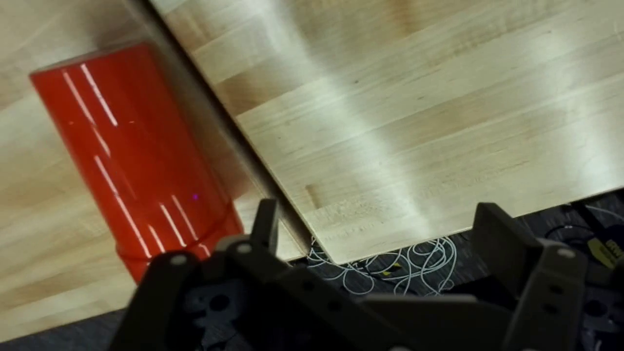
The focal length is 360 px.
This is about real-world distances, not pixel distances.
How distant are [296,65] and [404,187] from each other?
132mm

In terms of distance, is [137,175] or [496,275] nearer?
[496,275]

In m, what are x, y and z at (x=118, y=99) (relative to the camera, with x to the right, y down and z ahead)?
(-0.113, -0.044, 0.209)

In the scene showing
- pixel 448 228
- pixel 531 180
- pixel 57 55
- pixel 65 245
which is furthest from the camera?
pixel 65 245

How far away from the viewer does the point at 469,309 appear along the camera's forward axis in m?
0.093

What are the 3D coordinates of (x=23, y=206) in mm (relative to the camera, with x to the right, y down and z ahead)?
(-259, 28, 320)

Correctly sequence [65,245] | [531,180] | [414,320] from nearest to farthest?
1. [414,320]
2. [531,180]
3. [65,245]

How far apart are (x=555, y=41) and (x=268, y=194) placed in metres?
0.233

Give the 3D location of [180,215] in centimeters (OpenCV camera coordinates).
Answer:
(-8.7, 2.6, 23.4)

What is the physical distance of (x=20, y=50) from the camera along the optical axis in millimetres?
241

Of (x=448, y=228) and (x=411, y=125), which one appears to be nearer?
(x=411, y=125)

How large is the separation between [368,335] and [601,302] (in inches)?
3.47

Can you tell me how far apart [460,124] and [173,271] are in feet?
0.733

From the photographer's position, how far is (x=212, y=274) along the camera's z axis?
4.34 inches

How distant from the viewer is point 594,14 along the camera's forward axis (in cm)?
21.2

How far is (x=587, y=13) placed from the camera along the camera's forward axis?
212 mm

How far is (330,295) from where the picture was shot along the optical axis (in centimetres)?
8.8

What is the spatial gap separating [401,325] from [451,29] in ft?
0.645

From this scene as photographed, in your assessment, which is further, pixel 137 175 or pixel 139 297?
pixel 137 175

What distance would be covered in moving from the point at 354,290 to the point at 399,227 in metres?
1.892

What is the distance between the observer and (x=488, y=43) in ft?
0.739

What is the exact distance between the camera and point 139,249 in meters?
0.234

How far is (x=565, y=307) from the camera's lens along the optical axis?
0.278ft
